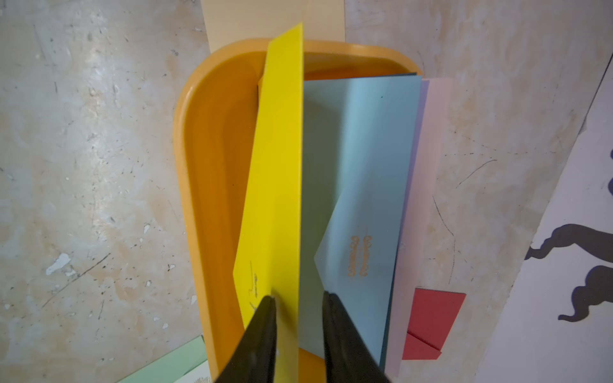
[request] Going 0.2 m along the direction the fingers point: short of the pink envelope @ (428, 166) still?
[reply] no
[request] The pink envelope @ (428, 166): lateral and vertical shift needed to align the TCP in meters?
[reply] That's 0.085 m right and 0.034 m up.
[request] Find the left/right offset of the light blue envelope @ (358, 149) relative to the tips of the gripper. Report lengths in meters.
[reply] For the light blue envelope @ (358, 149): 0.037 m right.
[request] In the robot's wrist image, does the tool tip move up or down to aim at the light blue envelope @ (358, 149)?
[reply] Needs to go up.
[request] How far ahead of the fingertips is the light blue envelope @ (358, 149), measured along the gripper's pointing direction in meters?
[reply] 0.070 m ahead.
